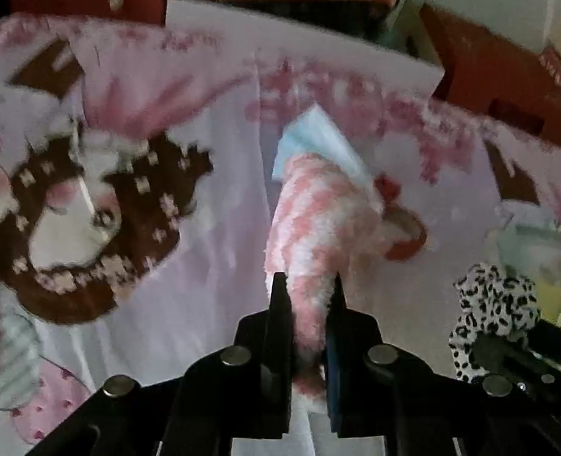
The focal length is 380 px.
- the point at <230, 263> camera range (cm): 28.1
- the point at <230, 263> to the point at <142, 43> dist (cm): 30.5
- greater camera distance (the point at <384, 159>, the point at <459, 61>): point at <459, 61>
